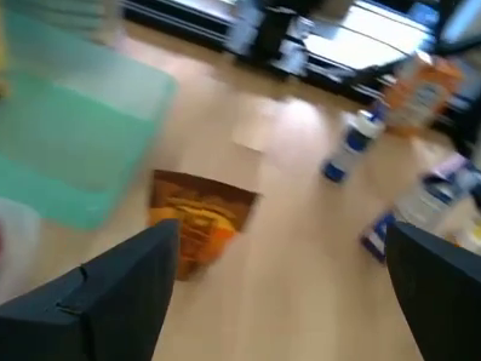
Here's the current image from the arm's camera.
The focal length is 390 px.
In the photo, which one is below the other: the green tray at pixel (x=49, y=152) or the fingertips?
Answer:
In the photo, the fingertips are below the green tray at pixel (x=49, y=152).
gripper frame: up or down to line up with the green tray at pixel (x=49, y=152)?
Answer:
Move down.
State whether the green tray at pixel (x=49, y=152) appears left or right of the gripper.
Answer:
Left, no doubt.
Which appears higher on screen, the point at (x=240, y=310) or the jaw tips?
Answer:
The jaw tips are higher in the picture.
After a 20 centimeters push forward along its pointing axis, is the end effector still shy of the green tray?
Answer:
yes
